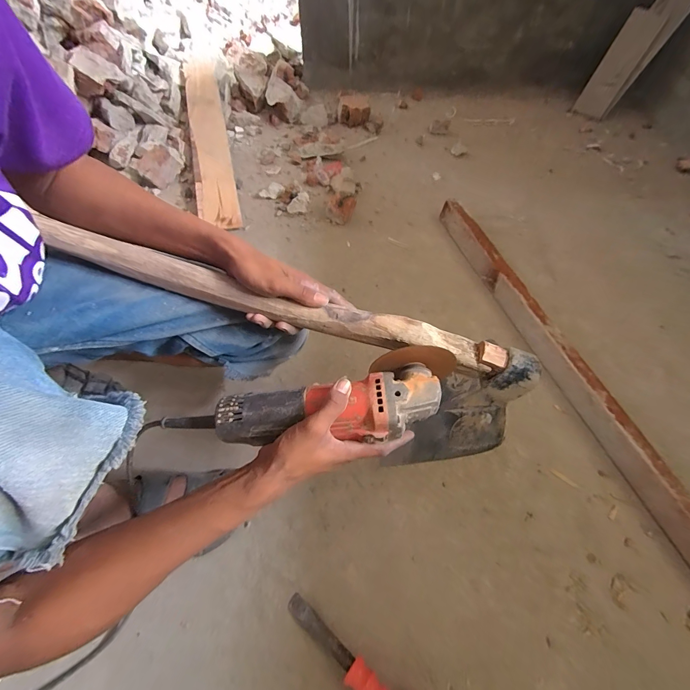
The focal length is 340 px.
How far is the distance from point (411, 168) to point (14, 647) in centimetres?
114.3

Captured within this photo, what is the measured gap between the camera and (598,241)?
0.845 m

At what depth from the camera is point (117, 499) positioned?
18.05 inches

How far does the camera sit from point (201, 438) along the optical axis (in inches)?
23.31

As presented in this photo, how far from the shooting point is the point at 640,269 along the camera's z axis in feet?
2.657

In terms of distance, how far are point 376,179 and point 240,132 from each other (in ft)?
1.489

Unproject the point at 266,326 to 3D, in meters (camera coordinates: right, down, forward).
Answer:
(-0.096, -0.023, 0.419)

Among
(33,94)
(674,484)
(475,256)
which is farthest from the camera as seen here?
(475,256)

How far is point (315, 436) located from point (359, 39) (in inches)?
52.25

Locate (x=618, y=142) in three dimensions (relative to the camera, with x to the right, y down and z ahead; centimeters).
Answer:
(84.2, -62.3, 105.3)

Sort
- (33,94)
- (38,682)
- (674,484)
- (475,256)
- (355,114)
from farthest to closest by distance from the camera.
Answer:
(355,114)
(475,256)
(674,484)
(38,682)
(33,94)

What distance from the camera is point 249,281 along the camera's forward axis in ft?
1.270

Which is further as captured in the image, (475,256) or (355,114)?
(355,114)

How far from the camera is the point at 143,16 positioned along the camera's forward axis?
43.25 inches

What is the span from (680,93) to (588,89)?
0.816ft

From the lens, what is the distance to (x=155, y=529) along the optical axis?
1.045 feet

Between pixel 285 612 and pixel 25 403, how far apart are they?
47.5 centimetres

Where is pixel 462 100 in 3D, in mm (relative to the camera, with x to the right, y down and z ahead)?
(411, -858, 1200)

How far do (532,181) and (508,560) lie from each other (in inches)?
38.73

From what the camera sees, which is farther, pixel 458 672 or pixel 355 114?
pixel 355 114

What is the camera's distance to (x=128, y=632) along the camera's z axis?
45.8cm

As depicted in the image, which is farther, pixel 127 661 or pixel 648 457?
pixel 648 457

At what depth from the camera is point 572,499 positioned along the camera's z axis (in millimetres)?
556
